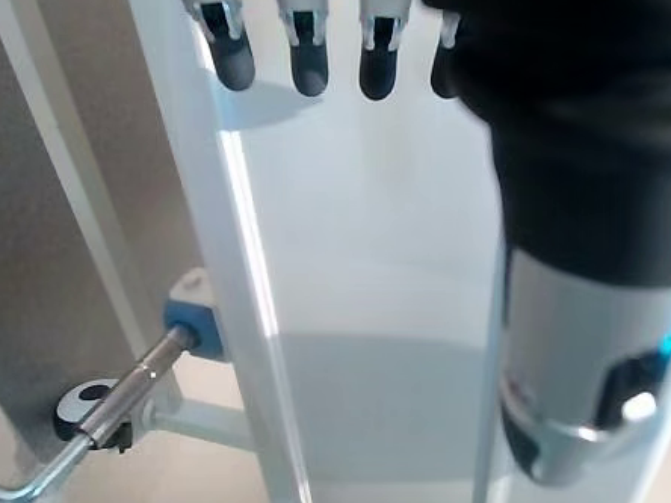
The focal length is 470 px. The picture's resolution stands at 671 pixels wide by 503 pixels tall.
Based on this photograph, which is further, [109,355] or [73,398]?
[109,355]

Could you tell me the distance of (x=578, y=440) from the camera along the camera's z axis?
82 millimetres

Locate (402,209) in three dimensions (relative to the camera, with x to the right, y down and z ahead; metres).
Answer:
(0.027, -0.017, 0.187)

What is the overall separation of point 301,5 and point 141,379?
0.240 m

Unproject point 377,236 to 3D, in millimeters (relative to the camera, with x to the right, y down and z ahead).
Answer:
(17, -7, 198)

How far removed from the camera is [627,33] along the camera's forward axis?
0.046 meters

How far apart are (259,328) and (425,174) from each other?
11.9 centimetres

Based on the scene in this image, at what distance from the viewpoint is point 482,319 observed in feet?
0.653

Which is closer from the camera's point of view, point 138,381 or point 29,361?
point 138,381

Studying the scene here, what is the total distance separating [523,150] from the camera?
0.059m

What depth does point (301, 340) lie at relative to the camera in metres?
0.241

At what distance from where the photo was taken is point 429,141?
17.0cm

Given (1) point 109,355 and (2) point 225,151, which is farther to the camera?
(1) point 109,355

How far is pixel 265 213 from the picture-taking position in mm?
209

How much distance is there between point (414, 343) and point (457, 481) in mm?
94

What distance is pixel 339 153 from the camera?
185 mm

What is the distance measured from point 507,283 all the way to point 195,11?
0.362 ft

